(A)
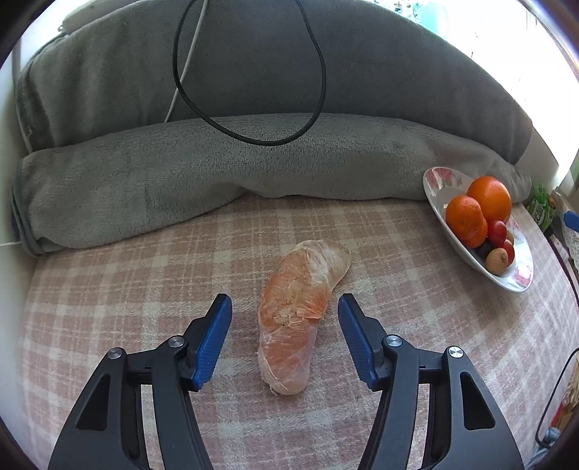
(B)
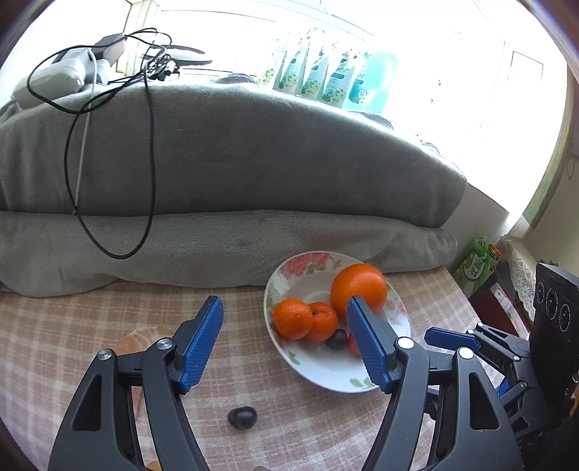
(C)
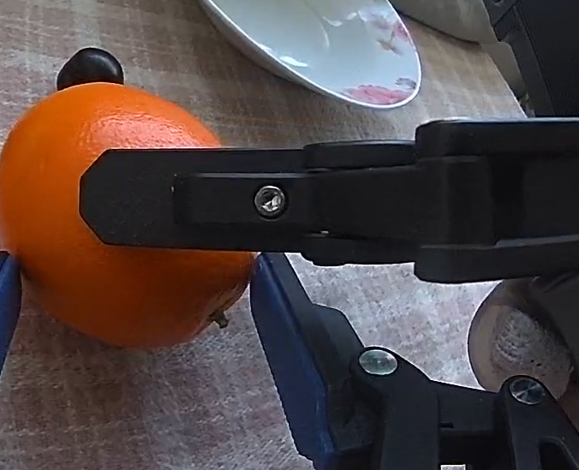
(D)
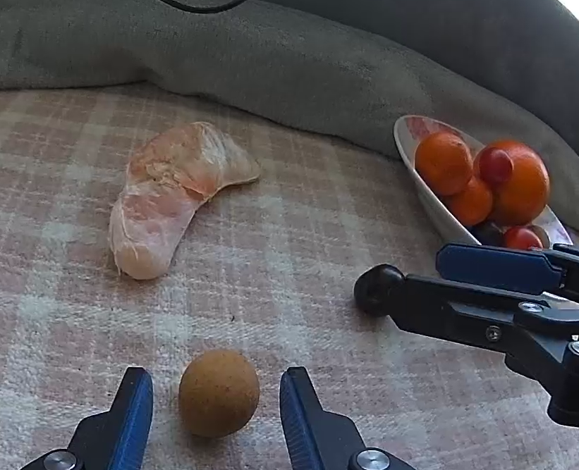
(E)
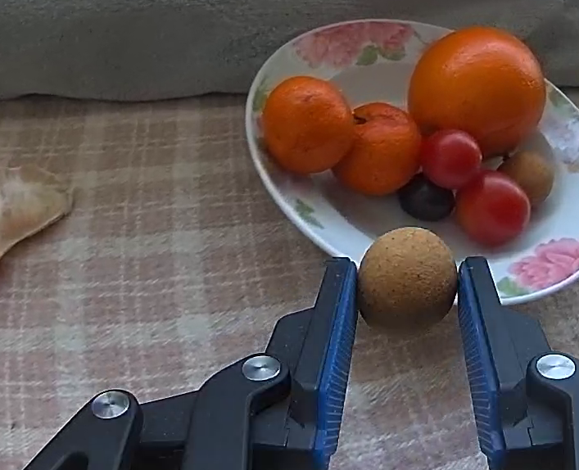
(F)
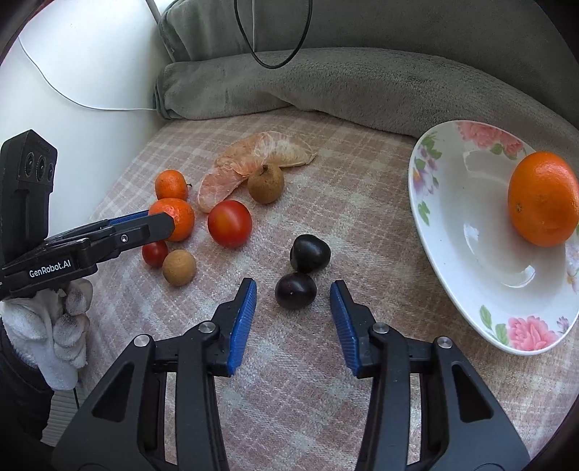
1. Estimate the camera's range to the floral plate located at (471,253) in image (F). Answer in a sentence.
It's about 104 millimeters away.
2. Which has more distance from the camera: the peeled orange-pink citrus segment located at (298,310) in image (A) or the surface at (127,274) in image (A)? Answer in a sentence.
The surface at (127,274) in image (A) is further away.
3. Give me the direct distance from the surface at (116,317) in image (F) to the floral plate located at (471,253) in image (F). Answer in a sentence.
The distance is about 282 millimeters.
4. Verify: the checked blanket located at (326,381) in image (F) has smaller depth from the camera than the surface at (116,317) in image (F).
Yes.
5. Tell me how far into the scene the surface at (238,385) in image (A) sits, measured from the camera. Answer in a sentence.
The surface at (238,385) in image (A) sits about 102 millimeters away.
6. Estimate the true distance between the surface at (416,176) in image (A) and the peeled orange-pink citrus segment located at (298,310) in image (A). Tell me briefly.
Straight line: 187 millimeters.
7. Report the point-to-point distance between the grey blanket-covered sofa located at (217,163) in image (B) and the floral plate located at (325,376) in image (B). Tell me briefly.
Around 223 millimeters, point to point.
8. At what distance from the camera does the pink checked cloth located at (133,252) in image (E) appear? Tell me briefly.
Close to 201 millimeters.
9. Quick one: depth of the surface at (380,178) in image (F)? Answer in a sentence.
I'd estimate 158 millimeters.
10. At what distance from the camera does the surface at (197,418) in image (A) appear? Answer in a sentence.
I'd say 84 millimeters.
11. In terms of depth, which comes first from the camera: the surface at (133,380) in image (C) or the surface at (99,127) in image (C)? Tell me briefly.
The surface at (99,127) in image (C), it seems.
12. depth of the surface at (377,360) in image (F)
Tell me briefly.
About 61 millimeters.
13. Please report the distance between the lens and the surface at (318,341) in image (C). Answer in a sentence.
I'd estimate 93 millimeters.
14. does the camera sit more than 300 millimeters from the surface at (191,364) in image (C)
No.
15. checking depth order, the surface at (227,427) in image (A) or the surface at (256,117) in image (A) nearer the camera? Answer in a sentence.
The closer one is the surface at (227,427) in image (A).
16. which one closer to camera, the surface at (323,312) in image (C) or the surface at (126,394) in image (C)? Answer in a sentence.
The nearer one is the surface at (323,312) in image (C).
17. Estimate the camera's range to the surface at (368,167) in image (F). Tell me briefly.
Roughly 166 millimeters from the viewpoint.
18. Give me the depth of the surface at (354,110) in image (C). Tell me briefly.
Somewhere near 298 millimeters.
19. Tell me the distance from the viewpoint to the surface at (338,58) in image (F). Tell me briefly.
159 millimeters.
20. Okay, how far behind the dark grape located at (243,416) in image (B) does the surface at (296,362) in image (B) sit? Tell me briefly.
40 millimeters.
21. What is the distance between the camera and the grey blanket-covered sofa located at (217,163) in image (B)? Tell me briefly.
Close to 200 millimeters.
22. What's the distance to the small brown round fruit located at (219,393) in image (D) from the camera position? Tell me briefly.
Maybe 117 millimeters.
